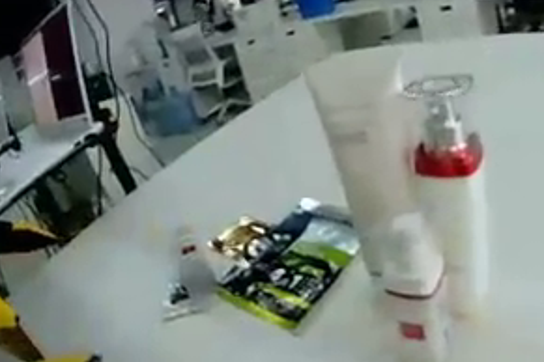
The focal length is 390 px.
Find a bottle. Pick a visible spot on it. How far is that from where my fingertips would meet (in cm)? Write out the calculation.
Where the fingertips would meet: at (360, 339), depth ≈ 12.8 cm
Bottle: at (412, 267), depth ≈ 18.4 cm
Ahead = object depth - fingertip depth = 18.4 - 12.8 = 5.6 cm
Right of the fingertips ≈ 3.0 cm
Down from the fingertips ≈ -1.3 cm
Distance = sqrt(ahead^2 + right^2 + down^2) = sqrt(5.6^2 + 3.0^2 + (-1.3)^2) = 6.5 cm
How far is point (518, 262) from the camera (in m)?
0.288
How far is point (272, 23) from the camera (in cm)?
310.8
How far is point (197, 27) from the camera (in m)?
3.380
